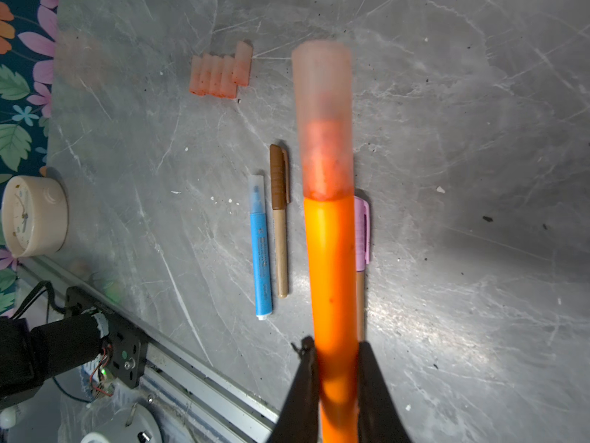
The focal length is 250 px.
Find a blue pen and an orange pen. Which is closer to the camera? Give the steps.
Blue pen: at (257, 192), depth ≈ 24.5 cm
Orange pen: at (320, 57), depth ≈ 5.6 cm
Comparison: 5.6 < 24.5
Closer to the camera: orange pen
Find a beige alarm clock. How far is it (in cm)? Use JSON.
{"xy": [38, 199], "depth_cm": 38.6}
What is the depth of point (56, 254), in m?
0.432
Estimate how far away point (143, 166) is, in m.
0.332
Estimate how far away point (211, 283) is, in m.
0.285
